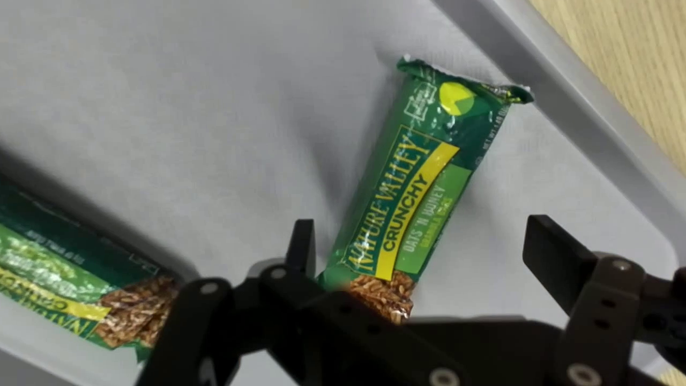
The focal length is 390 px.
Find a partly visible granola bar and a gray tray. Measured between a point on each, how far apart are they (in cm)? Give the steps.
Partly visible granola bar: pixel (69, 276), depth ≈ 16.4 cm
Gray tray: pixel (204, 108), depth ≈ 16.6 cm
Gap in the image plane ≈ 9.0 cm
Depth gap = 16.6 - 16.4 = 0.2 cm
Total distance = √(gap in the image plane² + depth gap²) = √(9.0² + 0.2²) = 9.0 cm
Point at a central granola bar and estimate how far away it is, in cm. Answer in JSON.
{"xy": [410, 185], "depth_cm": 15.7}
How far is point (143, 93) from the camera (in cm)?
16.3
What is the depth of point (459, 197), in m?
0.163
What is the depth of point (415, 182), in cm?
15.6
